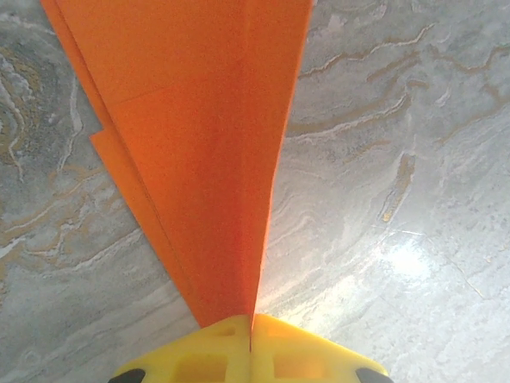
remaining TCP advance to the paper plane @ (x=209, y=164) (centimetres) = 2.2
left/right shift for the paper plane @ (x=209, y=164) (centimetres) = left 1.1
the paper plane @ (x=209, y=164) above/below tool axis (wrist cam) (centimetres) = up 4.2
